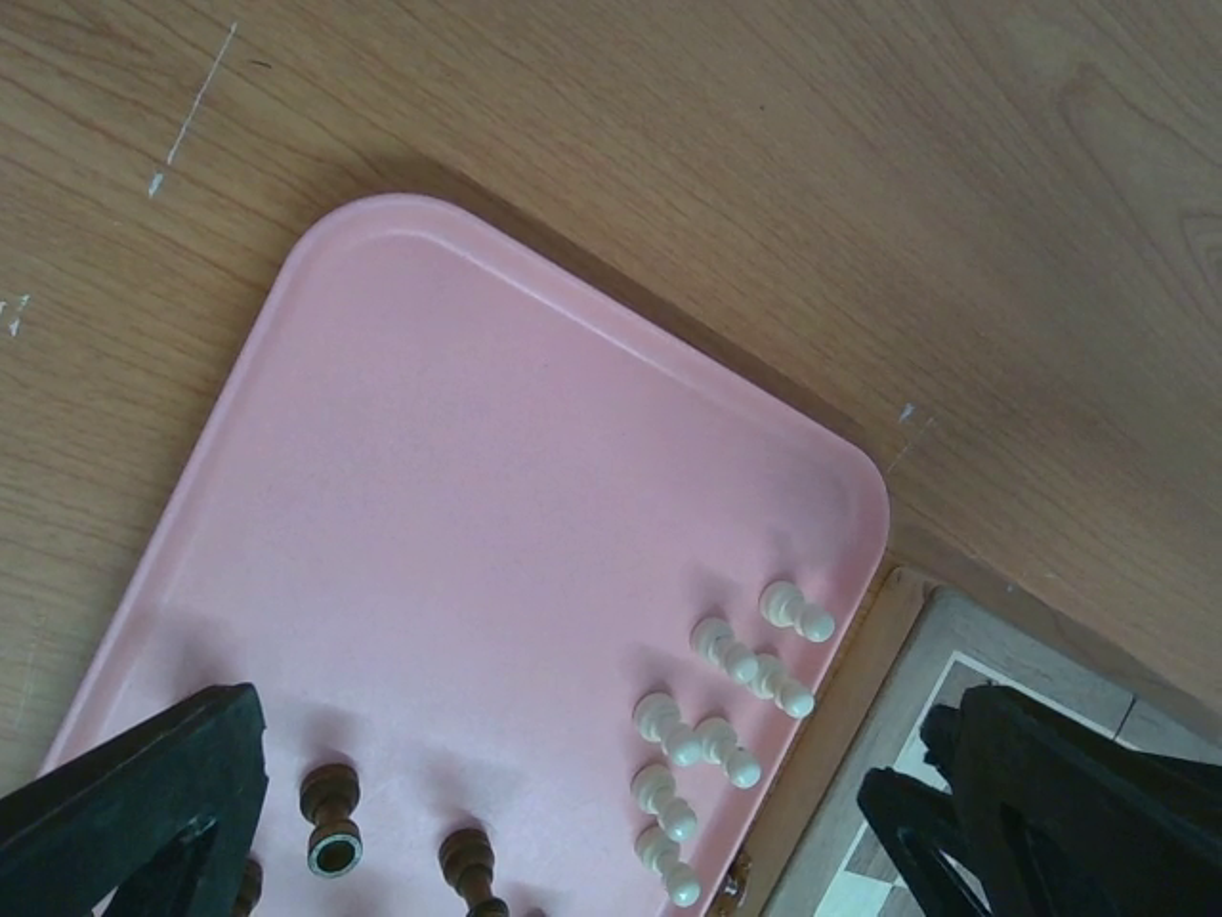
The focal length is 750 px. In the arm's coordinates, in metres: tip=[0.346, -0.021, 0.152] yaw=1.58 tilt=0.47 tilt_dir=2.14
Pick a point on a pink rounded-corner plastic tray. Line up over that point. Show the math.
Pink rounded-corner plastic tray: pixel (468, 497)
Spot straight below the gripper: (424, 501)
Gap right in the picture ≈ 0.013 m
Gap up in the picture ≈ 0.000 m
Picture right, in the arm's axes = (cos(yaw), sin(yaw)) = (cos(1.58), sin(1.58)) = (-0.009, 1.000)
Picture up, in the arm's axes = (-sin(yaw), cos(yaw)) = (-1.000, -0.009)
Move = gap right * picture right + gap up * picture up = 0.013 * (-0.009, 1.000) + 0.000 * (-1.000, -0.009) = (0.000, 0.013) m
New position = tip + move = (0.346, -0.021) + (0.000, 0.013) = (0.346, -0.008) m
Distance to move = sqrt(0.000^2 + 0.013^2) = 0.013 m
Already lined up (within 0.02 m)? 0.013 < 0.02, so yes
